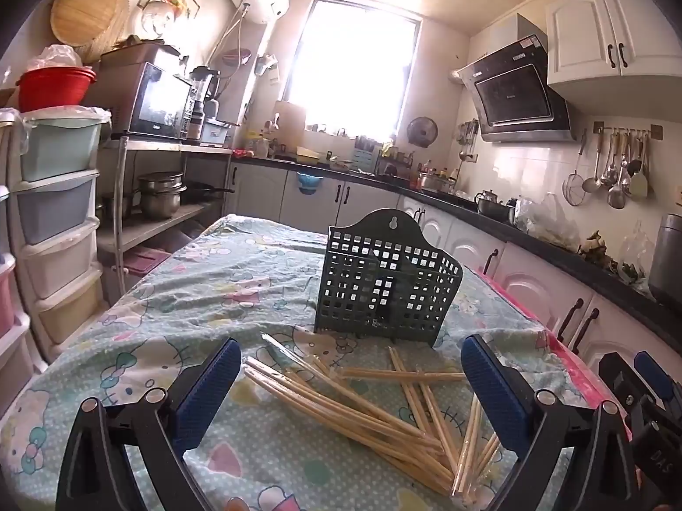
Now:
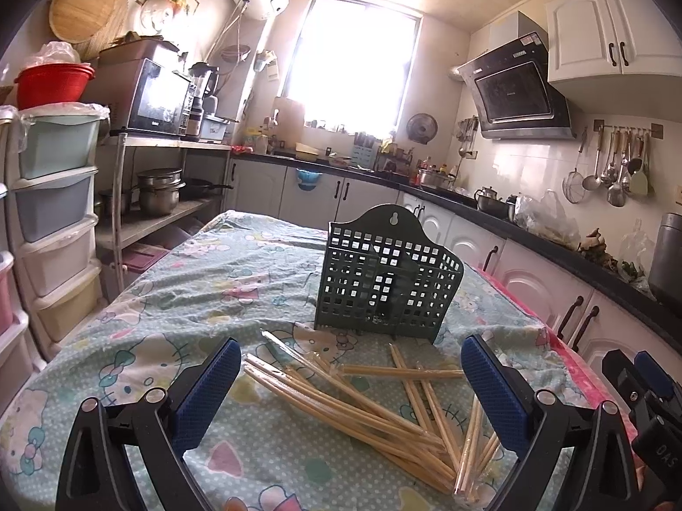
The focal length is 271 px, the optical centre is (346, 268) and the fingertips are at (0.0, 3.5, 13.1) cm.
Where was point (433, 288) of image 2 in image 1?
[432, 292]
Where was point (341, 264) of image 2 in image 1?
[341, 268]
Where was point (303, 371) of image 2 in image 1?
[303, 374]
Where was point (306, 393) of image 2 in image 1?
[306, 395]
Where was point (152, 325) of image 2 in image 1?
[154, 328]
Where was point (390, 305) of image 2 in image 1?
[390, 308]
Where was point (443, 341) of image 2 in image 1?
[442, 344]
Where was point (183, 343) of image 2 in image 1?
[184, 346]
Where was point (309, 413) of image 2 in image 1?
[309, 415]
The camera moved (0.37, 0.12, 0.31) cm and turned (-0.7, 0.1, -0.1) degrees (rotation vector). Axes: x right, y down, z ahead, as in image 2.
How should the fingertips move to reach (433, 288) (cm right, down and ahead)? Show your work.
Match in image 1: (432, 292)
Lens distortion: small
Corrected for the turn = (432, 292) rotated by (0.7, -0.1, 0.1) degrees = (431, 289)
Parallax in x = 431 - 433 = -2 px, too small to triangulate
Depth: about 33.0 cm
Right of the camera: about 11.0 cm
Down from the camera: about 2.6 cm
Offset = (right, down, depth) - fingertips = (11.0, 2.6, 33.0) - (0.0, 3.5, 13.1) = (11.0, -0.9, 19.9) cm
Between the fingers? no
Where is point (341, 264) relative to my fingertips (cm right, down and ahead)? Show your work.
Match in image 1: (341, 268)
Lens distortion: small
Corrected for the turn = (341, 268) rotated by (0.7, -0.1, 0.1) degrees = (341, 265)
Parallax in y = 265 - 264 = 1 px, too small to triangulate
Depth: about 31.1 cm
Right of the camera = (x - centre x) * depth / focal length = (341 - 346) * 31.1 / 271 = -0.6 cm
Down from the camera = (y - centre y) * depth / focal length = (264 - 268) * 31.1 / 271 = -0.5 cm
Offset = (right, down, depth) - fingertips = (-0.6, -0.5, 31.1) - (0.0, 3.5, 13.1) = (-0.6, -4.0, 18.0) cm
Between the fingers? no
